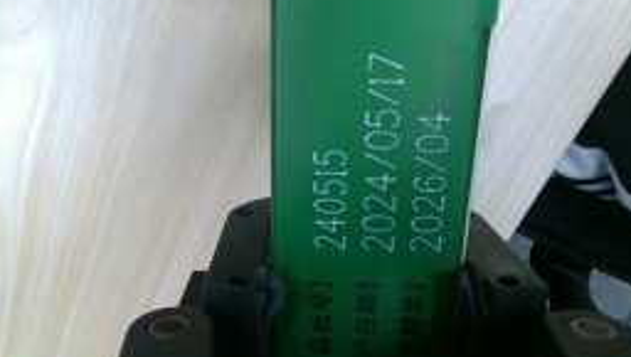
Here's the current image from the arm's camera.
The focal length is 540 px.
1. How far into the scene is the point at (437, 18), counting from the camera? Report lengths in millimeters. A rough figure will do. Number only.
70
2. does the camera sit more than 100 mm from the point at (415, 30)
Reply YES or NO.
NO
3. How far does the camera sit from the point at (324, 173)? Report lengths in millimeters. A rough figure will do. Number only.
76
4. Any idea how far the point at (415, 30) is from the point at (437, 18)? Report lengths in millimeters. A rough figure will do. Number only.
3
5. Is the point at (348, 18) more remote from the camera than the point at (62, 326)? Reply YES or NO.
NO
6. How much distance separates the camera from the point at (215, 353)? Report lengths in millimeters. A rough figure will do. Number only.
68
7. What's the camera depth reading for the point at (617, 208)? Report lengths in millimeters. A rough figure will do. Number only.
399
